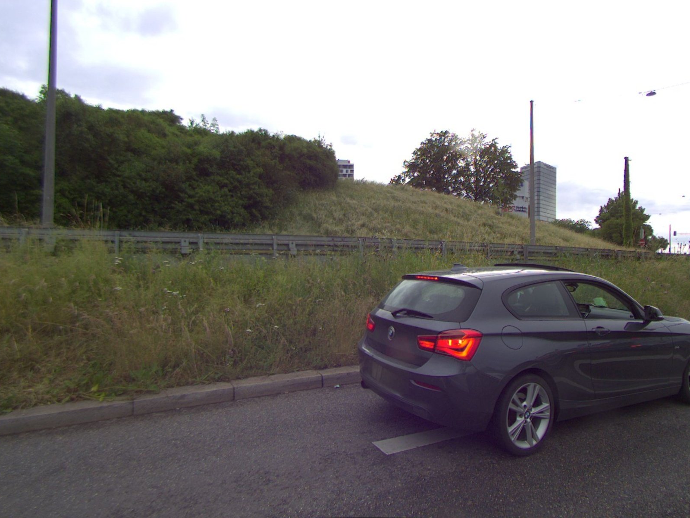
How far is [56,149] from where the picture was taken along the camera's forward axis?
1954cm

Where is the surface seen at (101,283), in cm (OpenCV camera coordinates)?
(-321, 32, 582)

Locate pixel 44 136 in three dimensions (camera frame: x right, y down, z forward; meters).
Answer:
(-12.19, -4.78, 18.07)

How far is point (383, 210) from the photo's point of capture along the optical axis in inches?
1212

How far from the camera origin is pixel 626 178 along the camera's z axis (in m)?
45.0

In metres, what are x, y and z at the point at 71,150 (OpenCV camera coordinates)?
(-13.37, -5.13, 21.72)

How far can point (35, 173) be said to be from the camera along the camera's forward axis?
1906 cm

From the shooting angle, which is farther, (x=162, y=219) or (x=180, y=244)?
(x=162, y=219)

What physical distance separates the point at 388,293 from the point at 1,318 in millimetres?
4338

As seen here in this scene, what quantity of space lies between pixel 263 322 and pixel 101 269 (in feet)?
7.59

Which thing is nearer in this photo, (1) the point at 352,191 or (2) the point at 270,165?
(2) the point at 270,165

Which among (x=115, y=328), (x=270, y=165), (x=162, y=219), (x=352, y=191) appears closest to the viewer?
(x=115, y=328)

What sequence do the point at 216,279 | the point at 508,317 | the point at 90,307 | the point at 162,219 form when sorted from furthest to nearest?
1. the point at 162,219
2. the point at 216,279
3. the point at 90,307
4. the point at 508,317

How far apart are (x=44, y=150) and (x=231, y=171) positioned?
8.51 metres

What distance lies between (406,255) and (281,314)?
324 centimetres

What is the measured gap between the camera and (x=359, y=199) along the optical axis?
32.6 m

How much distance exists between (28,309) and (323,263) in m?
4.41

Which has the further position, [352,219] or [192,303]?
[352,219]

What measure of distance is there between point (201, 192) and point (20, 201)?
23.9 feet

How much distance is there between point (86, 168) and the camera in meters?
20.6

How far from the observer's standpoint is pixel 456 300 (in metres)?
3.23

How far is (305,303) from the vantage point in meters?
6.50

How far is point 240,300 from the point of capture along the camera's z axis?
261 inches
